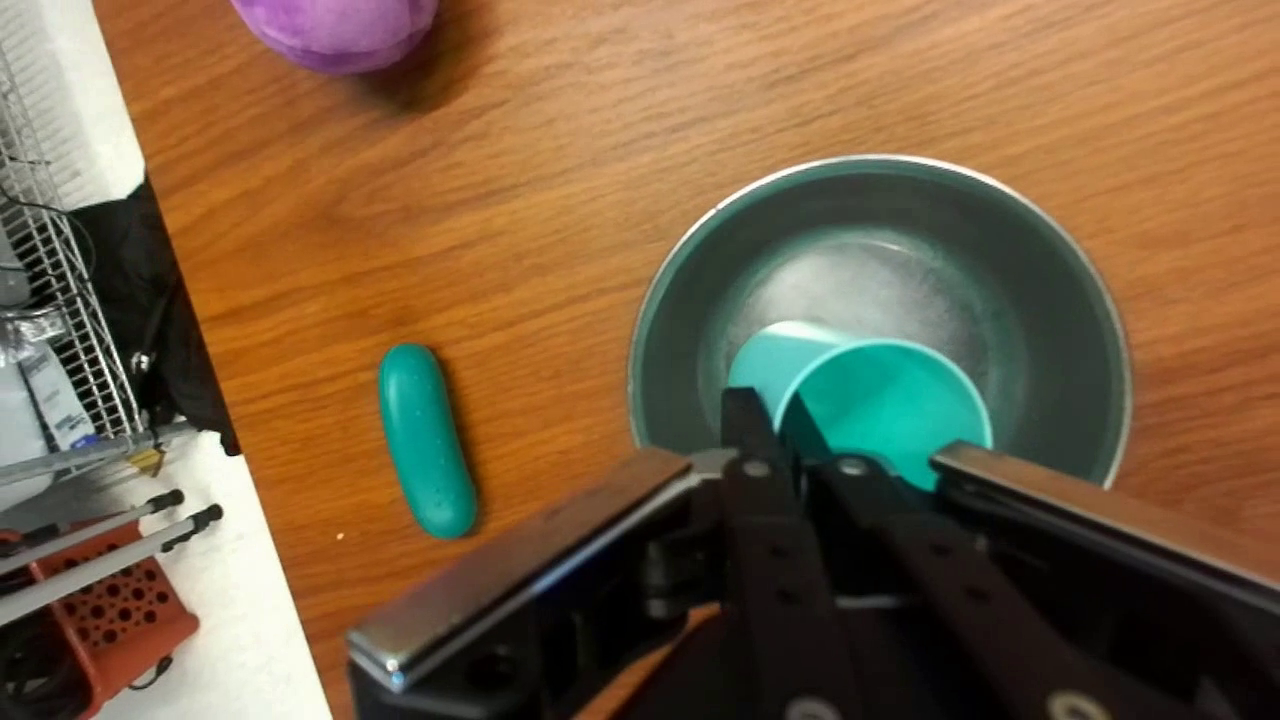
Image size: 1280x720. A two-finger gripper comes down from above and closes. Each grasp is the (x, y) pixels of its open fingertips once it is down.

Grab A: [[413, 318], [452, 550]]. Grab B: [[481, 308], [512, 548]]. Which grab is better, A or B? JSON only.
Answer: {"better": "A", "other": "misses"}

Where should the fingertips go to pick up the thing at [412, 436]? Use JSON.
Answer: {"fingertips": [[420, 318], [457, 549]]}

